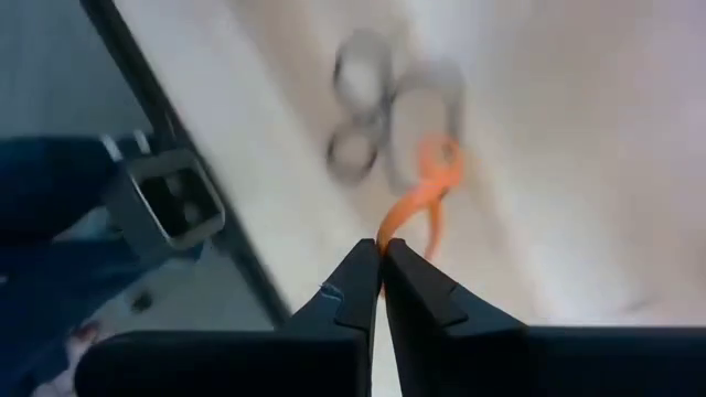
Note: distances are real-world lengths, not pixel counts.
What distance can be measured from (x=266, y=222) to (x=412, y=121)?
104 millimetres

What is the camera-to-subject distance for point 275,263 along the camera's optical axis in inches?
8.74

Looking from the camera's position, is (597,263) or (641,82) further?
(597,263)

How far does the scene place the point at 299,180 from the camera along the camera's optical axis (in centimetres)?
20.3

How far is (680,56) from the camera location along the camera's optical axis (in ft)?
0.474

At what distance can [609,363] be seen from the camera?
35 mm

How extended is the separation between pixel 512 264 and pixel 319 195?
0.109m

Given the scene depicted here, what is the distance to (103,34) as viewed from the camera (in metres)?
0.210

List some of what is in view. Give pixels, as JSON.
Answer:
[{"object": "blurred dark rubber band", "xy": [381, 105]}, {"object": "orange rubber band", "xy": [425, 195]}]

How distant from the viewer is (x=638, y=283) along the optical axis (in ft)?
0.562

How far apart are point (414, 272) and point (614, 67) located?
14.0 cm

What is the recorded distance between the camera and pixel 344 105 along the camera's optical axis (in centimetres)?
18.5

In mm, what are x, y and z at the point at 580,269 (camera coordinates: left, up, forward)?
(-114, -36, 176)

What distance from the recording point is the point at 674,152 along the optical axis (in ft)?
0.503

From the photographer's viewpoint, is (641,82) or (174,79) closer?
(641,82)

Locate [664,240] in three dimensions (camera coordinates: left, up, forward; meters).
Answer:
(-0.144, -0.020, 0.163)

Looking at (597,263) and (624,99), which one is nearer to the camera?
(624,99)

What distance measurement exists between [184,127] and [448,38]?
6.11 inches
